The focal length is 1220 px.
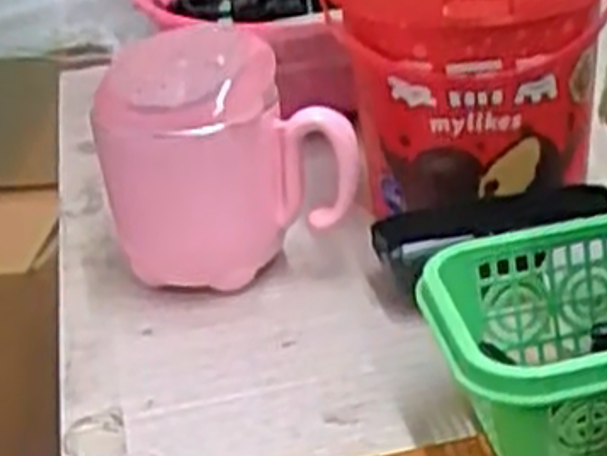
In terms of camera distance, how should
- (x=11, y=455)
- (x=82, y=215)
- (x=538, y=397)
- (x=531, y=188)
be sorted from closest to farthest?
1. (x=538, y=397)
2. (x=531, y=188)
3. (x=82, y=215)
4. (x=11, y=455)

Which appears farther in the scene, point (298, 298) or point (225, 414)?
point (298, 298)

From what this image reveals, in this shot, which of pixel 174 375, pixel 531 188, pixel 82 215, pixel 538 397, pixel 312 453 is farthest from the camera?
pixel 82 215

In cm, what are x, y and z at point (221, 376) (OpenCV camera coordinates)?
(-3.1, 5.8, 48.6)

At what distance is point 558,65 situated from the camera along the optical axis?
52.2cm

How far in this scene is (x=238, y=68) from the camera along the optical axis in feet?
1.700

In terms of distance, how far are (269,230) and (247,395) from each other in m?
0.089

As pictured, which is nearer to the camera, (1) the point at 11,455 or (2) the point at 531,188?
(2) the point at 531,188

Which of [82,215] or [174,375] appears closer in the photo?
[174,375]

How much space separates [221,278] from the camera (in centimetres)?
53.5

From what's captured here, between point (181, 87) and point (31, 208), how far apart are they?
1071 mm

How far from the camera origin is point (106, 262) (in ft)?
1.934

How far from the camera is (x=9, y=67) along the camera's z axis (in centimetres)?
141.8

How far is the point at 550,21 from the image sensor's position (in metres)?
0.508

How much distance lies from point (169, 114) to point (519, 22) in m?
0.148

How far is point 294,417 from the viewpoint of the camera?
45.8cm

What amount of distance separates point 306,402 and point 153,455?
0.192 feet

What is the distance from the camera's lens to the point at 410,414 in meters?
0.447

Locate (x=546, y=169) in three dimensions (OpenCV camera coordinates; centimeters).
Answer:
(10.9, -2.6, 54.3)

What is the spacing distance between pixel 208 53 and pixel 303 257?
10.0cm

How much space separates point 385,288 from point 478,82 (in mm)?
99

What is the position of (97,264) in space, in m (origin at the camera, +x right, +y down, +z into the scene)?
(-0.096, 0.017, 0.593)

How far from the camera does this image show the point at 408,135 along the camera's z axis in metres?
0.534
